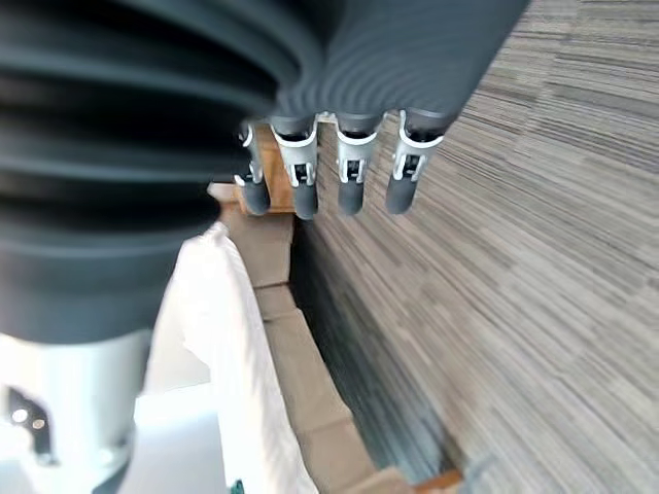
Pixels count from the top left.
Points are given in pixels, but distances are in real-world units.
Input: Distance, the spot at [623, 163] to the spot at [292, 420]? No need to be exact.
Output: Around 89 cm.
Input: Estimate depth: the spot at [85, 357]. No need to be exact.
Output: Around 11 cm.
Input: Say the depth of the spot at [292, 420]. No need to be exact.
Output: Around 90 cm.
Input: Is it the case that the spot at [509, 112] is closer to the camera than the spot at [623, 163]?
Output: No.
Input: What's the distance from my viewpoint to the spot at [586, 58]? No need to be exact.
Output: Around 50 cm.
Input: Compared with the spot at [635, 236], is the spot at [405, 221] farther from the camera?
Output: Yes.
